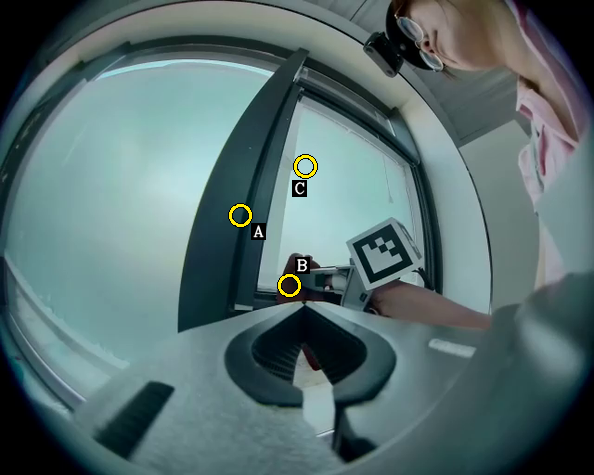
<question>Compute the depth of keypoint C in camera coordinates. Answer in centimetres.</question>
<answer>43.4 cm</answer>
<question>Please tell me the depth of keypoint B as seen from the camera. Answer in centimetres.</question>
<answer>23.8 cm</answer>
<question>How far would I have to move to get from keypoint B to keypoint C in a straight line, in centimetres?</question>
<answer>37.3 cm</answer>
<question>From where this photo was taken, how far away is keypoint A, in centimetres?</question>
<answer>22.1 cm</answer>
